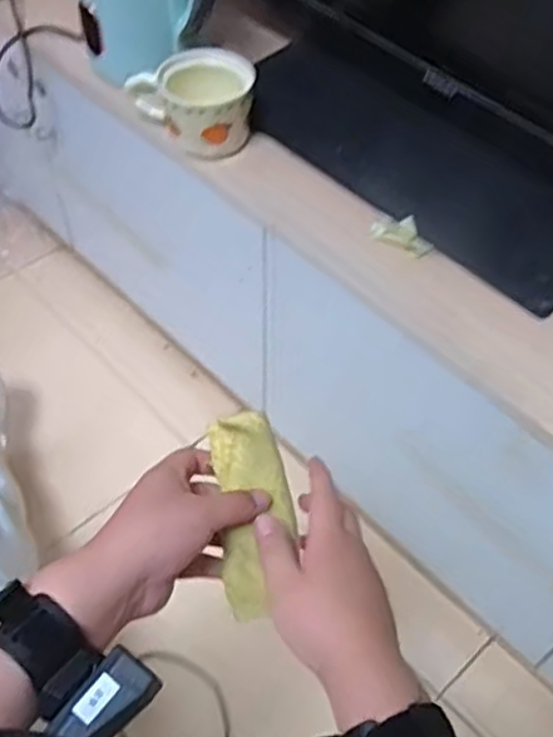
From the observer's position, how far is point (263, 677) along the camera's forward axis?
1.035 m

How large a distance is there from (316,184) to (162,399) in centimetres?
57.3

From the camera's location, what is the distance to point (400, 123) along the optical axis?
2.951 feet

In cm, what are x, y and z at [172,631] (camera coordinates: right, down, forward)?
(-15.0, 38.0, 106.5)

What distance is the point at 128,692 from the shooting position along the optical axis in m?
0.407

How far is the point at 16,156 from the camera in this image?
4.735 feet

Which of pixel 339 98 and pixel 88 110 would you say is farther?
pixel 88 110

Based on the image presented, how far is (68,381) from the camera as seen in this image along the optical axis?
1307 millimetres

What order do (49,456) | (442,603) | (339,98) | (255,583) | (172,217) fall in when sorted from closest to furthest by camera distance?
(255,583)
(339,98)
(442,603)
(172,217)
(49,456)

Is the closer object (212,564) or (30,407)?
(212,564)

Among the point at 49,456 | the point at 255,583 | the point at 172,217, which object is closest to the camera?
the point at 255,583

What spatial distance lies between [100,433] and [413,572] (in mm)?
575

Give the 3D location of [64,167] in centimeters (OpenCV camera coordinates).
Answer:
(-34.0, -32.2, 122.5)

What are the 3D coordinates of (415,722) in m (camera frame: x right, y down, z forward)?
(0.074, 0.189, 0.385)

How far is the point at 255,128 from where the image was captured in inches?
34.96

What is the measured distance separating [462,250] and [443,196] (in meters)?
0.076

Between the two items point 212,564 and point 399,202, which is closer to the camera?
point 212,564

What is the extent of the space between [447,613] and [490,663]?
0.292 feet

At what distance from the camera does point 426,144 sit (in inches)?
34.18

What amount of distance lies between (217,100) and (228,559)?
506 mm

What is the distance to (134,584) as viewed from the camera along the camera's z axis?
446 millimetres

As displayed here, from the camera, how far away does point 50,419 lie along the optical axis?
4.222 ft

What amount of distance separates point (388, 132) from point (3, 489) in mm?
652
